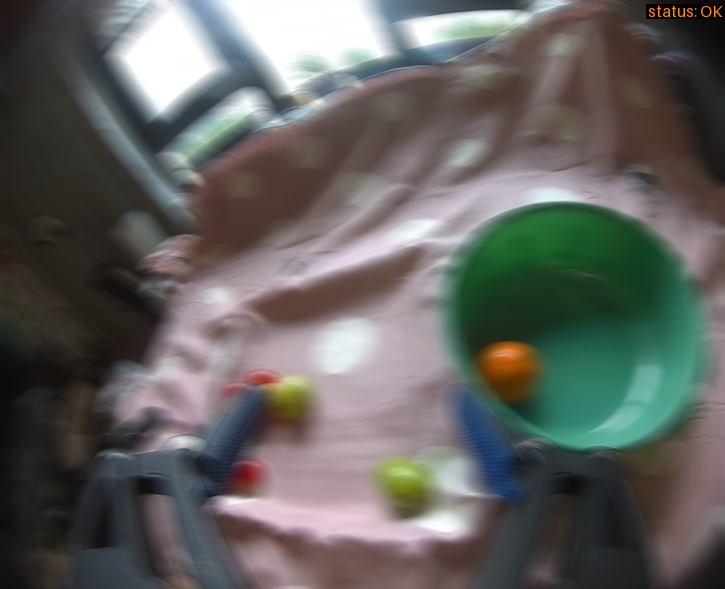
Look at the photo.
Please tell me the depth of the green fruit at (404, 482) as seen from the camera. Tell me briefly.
16 centimeters from the camera.
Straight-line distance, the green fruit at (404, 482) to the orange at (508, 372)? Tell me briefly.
roughly 10 centimeters
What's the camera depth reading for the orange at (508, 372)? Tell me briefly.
Roughly 16 centimeters.
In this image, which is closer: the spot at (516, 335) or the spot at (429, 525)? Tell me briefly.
The spot at (429, 525) is closer to the camera.
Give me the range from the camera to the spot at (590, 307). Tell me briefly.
Somewhere near 19 centimeters.
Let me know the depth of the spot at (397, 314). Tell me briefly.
28 centimeters from the camera.
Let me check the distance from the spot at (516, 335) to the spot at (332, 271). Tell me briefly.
Around 22 centimeters.
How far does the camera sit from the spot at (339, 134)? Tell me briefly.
47 centimeters or so.
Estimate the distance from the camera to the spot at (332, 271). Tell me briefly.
I'd say 34 centimeters.
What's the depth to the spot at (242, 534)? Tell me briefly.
18 centimeters from the camera.
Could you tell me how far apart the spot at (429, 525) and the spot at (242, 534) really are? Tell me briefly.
About 18 centimeters, straight-line.
